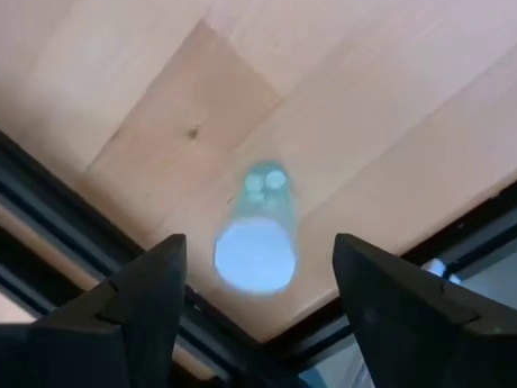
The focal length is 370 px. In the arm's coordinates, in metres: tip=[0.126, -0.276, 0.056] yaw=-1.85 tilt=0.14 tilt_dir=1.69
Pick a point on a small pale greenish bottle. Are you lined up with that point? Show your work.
Small pale greenish bottle: pixel (256, 249)
Going straight down, the gripper lands at: (256, 233)
Offset right in the picture ≈ 0.001 m
Offset up in the picture ≈ -0.006 m
Picture right, in the arm's axes = (cos(yaw), sin(yaw)) = (cos(-1.85), sin(-1.85)) = (-0.276, -0.961)
Picture up, in the arm's axes = (-sin(yaw), cos(yaw)) = (0.961, -0.276)
Move = offset right · picture right + offset up · picture up = 0.001 · (-0.276, -0.961) + (-0.006) · (0.961, -0.276) = (-0.006, 0.001) m
New position = tip + move = (0.126, -0.276) + (-0.006, 0.001) = (0.120, -0.275) m
Length of the move = √((-0.006)² + 0.001²) = 0.006 m
Lined up (within 0.02 m)? 0.006 < 0.02, so yes
